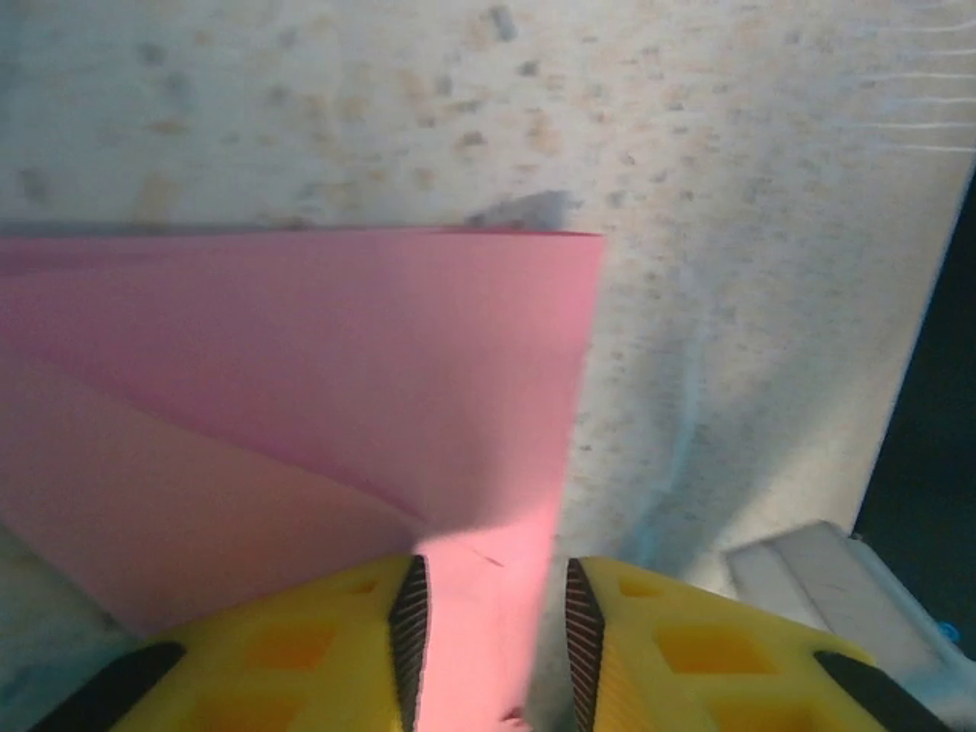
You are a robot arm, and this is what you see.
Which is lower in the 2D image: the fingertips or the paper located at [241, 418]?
the fingertips
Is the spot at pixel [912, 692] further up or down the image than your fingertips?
down
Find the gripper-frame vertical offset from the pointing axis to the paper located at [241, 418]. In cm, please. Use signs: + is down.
-3.8
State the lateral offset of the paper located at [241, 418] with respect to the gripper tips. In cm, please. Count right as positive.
-2.8
